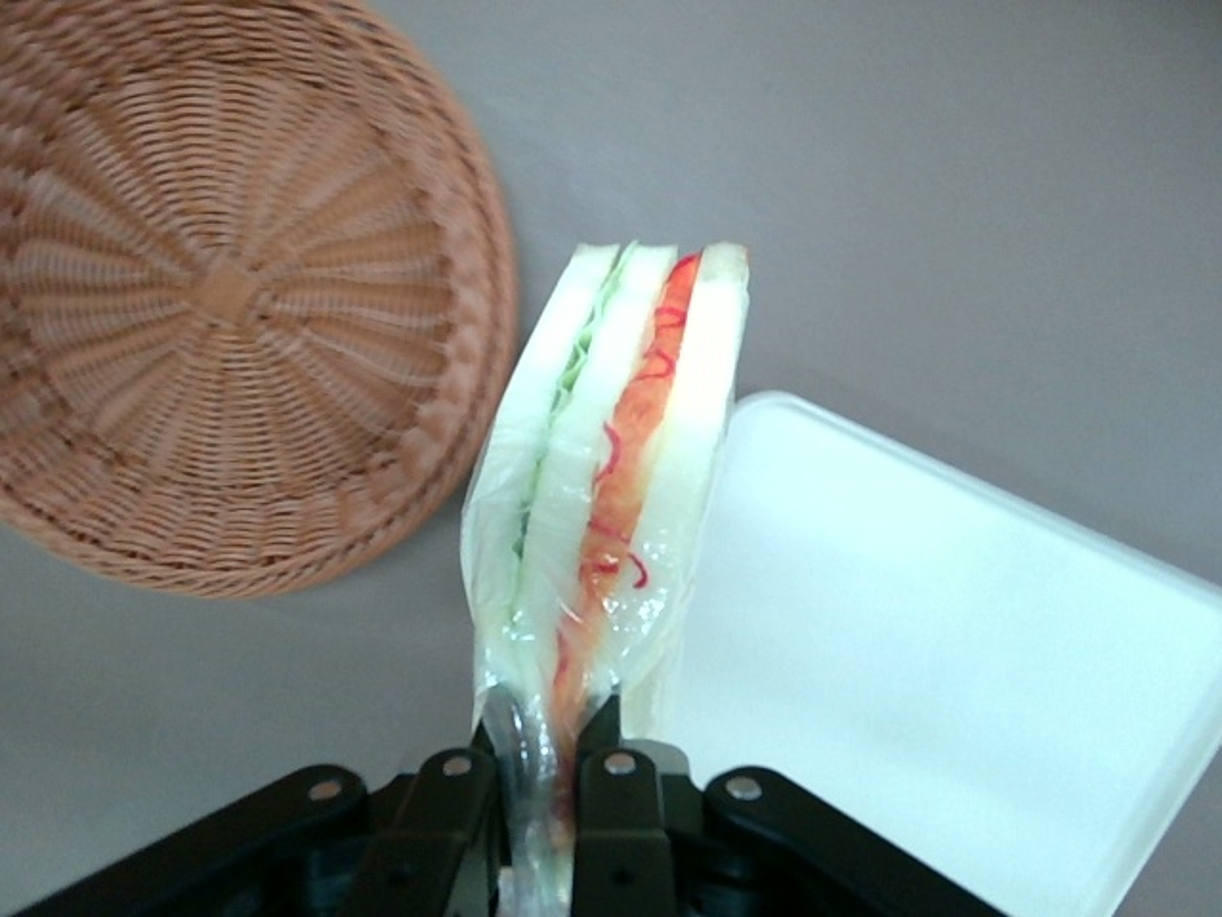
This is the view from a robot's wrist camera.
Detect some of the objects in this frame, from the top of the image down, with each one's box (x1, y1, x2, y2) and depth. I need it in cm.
- brown wicker basket: [0, 0, 517, 596], 37.2 cm
- white plastic tray: [668, 394, 1222, 917], 45.6 cm

